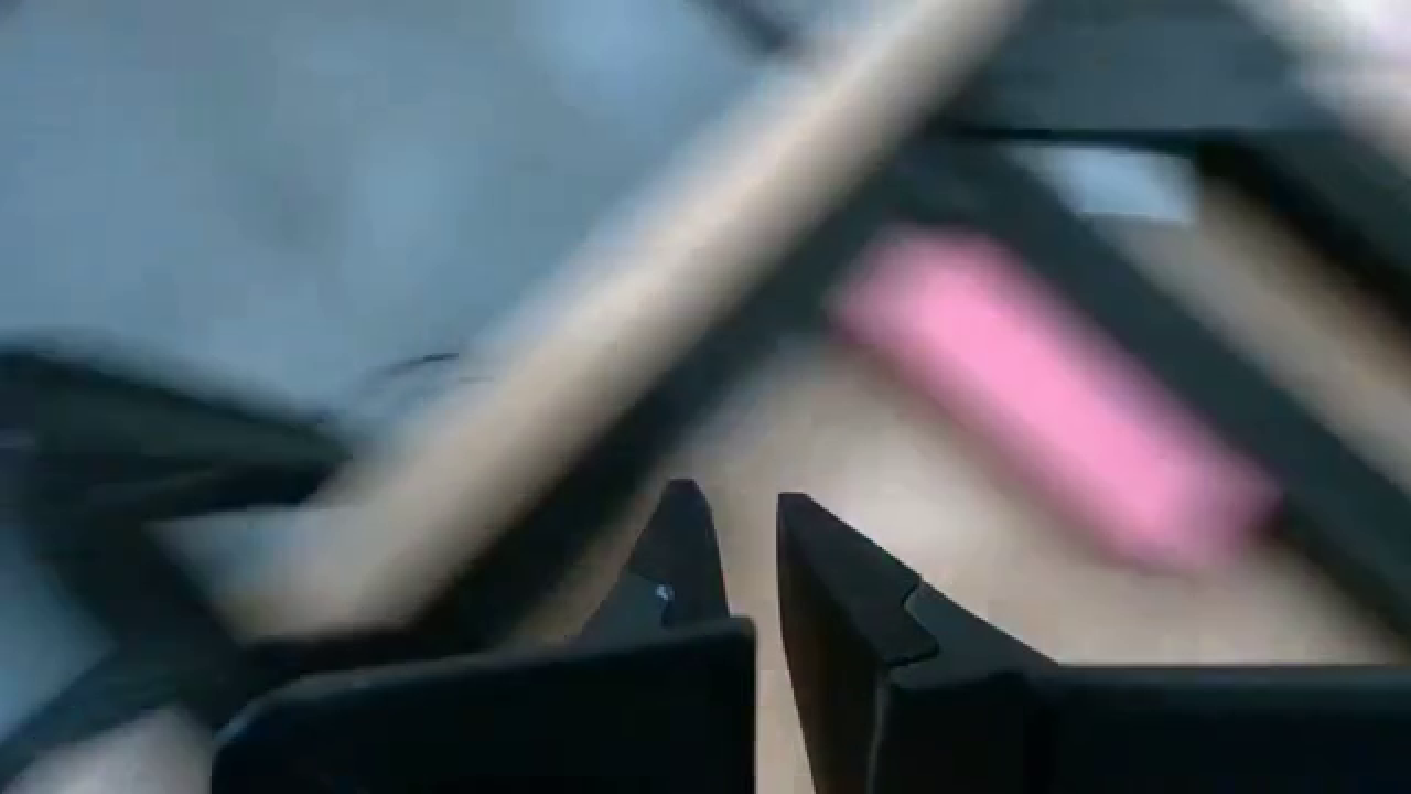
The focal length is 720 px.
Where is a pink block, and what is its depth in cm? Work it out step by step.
Pixel: (982, 338)
Edge pixels: (876, 248), (1235, 550)
Size in pixels = √((1235 - 876)² + (550 - 248)²) = 469 px
True size ≈ 9.6 cm
Distance = focal length · true size / size in pixels = 720 · 9.6 / 469 = 14.7 cm
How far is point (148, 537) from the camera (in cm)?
12.1
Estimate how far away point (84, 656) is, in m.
0.115
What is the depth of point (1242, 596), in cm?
14.4
